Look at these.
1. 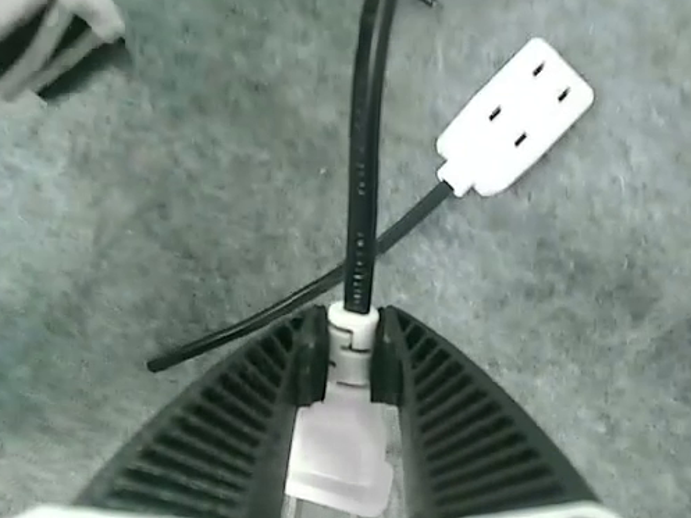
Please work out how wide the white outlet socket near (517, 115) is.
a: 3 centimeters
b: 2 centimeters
a
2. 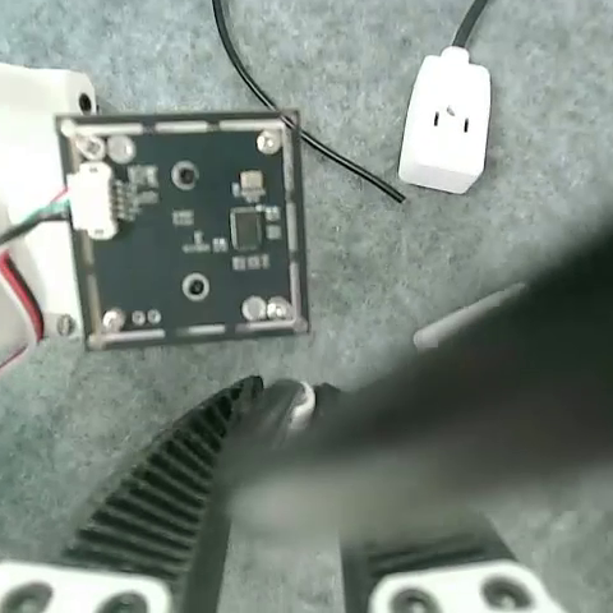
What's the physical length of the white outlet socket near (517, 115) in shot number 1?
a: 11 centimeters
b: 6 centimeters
b
